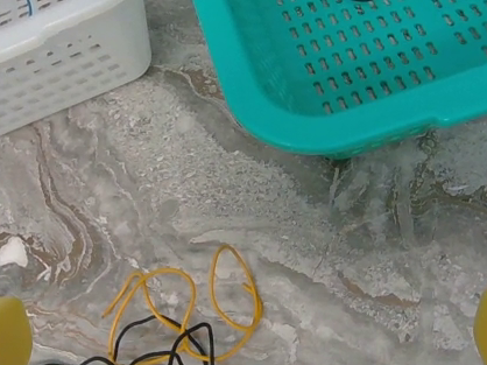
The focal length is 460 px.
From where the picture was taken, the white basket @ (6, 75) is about 22.9 centimetres away.
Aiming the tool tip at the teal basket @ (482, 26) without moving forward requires 14.1 centimetres to the right and 2.0 centimetres up.
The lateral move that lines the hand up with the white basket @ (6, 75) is 12.3 centimetres to the left.
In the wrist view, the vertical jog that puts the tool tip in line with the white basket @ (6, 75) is 0.5 centimetres up.
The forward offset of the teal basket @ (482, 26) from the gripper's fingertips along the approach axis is 20.5 centimetres.
